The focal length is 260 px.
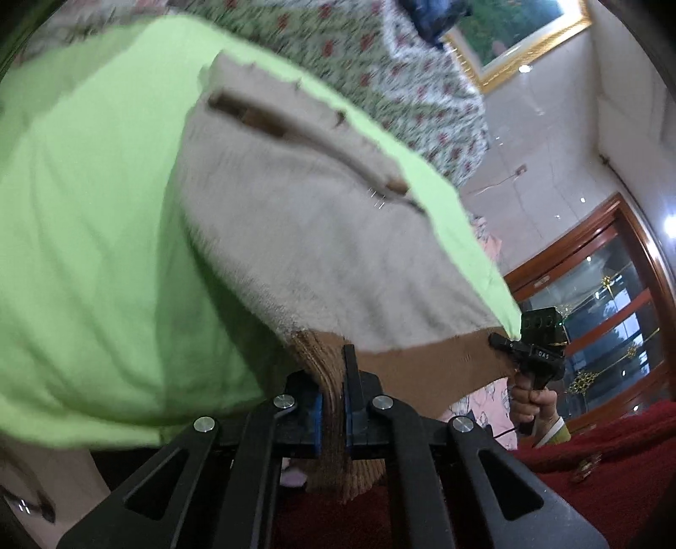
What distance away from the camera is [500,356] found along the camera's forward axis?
0.325 meters

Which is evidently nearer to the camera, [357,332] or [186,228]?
[186,228]

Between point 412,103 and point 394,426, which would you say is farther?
point 412,103

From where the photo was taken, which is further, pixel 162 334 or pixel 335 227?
pixel 335 227

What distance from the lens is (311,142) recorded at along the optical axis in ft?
1.006

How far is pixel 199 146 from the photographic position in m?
0.194

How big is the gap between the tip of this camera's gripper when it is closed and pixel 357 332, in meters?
0.112

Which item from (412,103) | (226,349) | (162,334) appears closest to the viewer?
(162,334)

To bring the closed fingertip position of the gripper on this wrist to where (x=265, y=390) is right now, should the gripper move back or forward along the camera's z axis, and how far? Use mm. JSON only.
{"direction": "forward", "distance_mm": 44}

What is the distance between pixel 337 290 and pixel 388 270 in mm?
96

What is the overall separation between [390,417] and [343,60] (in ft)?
2.445

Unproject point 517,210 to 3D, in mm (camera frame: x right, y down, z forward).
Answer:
(1439, -568, 1629)

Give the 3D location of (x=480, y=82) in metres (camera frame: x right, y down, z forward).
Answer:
(0.640, -0.881, 0.752)

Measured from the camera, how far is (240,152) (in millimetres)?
217

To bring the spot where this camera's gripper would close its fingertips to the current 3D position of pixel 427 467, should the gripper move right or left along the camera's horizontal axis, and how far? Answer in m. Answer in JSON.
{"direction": "right", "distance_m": 0.023}

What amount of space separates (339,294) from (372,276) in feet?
0.185

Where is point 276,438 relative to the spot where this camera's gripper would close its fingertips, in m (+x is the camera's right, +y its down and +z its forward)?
(-0.016, 0.010, -0.066)

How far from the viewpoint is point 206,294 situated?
0.173 m

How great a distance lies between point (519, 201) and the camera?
5.113 ft

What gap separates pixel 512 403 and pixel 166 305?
0.475 metres

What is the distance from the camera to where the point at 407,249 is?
14.93 inches

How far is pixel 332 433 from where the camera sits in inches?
3.36

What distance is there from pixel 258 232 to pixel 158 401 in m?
0.147

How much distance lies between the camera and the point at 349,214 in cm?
30.0

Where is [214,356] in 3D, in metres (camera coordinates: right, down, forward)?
(-0.081, 0.050, 0.161)

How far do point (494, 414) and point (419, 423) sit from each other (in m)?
1.612

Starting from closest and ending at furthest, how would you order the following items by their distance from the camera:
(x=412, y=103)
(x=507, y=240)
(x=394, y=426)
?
(x=394, y=426) → (x=412, y=103) → (x=507, y=240)
